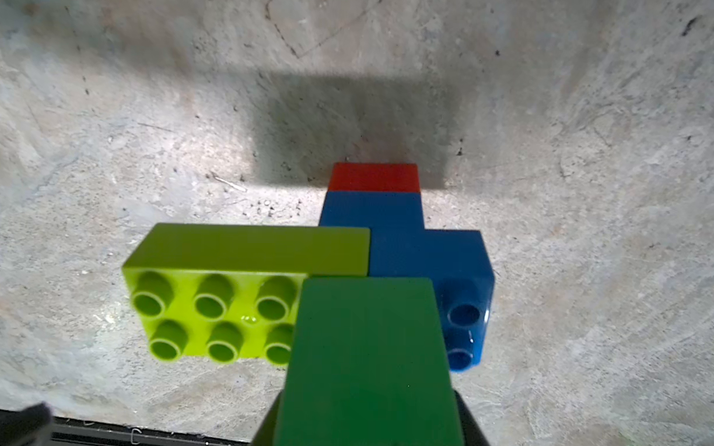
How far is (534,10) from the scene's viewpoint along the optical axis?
117 millimetres

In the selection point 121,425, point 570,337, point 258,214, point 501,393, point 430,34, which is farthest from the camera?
point 121,425

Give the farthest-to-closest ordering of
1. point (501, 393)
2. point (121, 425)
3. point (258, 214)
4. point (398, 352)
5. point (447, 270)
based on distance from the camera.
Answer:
point (121, 425) → point (501, 393) → point (258, 214) → point (447, 270) → point (398, 352)

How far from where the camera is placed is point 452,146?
0.143 m

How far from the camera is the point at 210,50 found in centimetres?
12.7

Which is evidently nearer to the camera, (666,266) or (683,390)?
(666,266)

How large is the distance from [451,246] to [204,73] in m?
0.097

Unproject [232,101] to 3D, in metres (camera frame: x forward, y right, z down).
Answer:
(0.136, -0.044, -0.041)

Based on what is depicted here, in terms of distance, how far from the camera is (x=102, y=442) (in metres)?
0.263

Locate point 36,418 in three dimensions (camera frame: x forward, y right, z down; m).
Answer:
(0.119, -0.092, 0.052)

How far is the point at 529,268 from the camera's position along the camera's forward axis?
171 mm

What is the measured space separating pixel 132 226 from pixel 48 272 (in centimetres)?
5.6

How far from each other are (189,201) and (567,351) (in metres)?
0.185

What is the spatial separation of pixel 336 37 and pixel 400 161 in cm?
4.7

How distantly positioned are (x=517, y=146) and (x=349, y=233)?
0.244 feet

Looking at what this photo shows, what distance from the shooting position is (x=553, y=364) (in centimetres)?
20.2

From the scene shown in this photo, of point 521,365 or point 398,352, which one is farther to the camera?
point 521,365

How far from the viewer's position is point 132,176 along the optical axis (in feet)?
0.504

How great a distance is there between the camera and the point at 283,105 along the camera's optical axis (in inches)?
5.36

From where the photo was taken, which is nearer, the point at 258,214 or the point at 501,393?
the point at 258,214

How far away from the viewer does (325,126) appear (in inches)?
5.50

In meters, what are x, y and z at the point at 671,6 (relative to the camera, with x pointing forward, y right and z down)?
(0.114, 0.096, -0.062)

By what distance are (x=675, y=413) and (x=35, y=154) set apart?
0.322m
